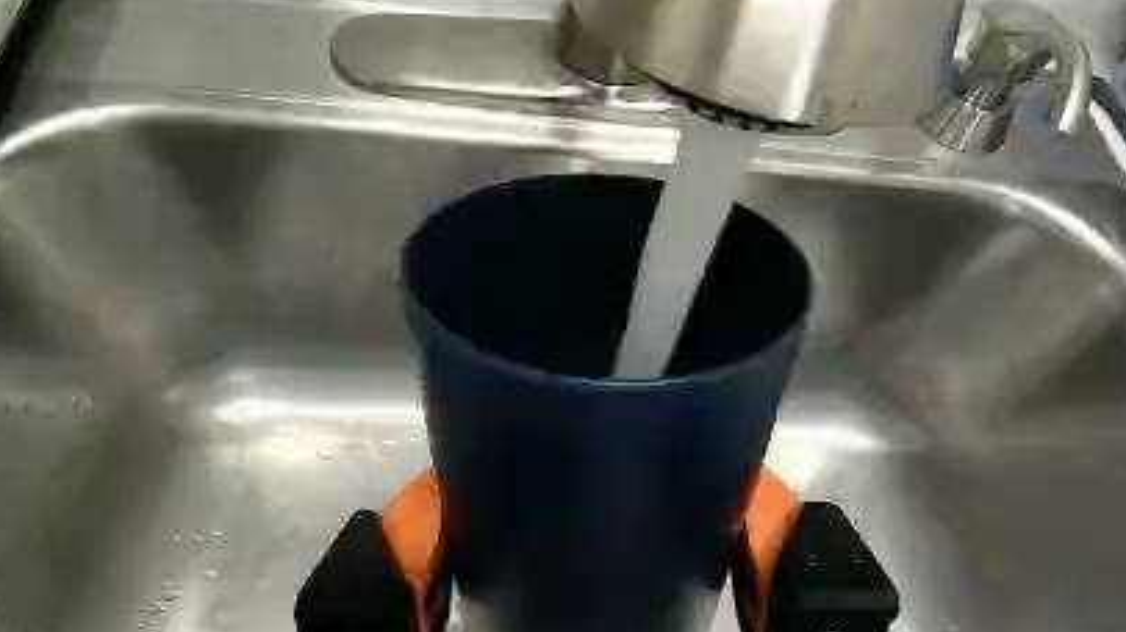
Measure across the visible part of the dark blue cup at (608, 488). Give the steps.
True size ≈ 6.5 cm
Opposite edges: (428, 432), (738, 528)
Apparent size = √((738 - 428)² + (528 - 432)²) = 325 px
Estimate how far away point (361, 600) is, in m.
0.128
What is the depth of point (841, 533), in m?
0.140
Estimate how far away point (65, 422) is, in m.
0.309
